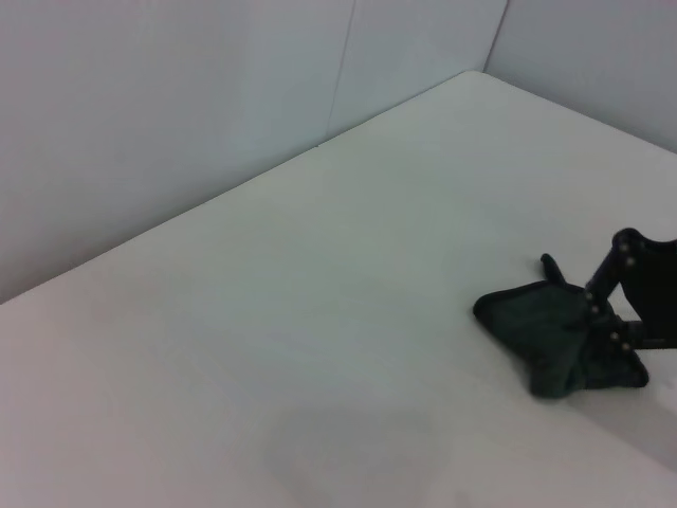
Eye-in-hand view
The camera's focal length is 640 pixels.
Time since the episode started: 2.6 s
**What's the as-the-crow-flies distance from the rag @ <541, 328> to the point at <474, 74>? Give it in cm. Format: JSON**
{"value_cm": 53.4}

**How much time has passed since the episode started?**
2.6 s have passed since the episode started.

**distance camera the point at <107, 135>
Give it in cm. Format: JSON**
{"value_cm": 43.0}

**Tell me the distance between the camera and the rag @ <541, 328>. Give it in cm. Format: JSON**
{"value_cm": 47.6}

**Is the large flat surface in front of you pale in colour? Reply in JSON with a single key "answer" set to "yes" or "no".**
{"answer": "yes"}

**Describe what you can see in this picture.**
A crumpled dark green cloth lies on a plain white surface with pale walls or panels behind it, and a black gripper reaches in from the right beside the cloth.

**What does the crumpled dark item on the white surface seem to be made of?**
It seems to be made of fabric.

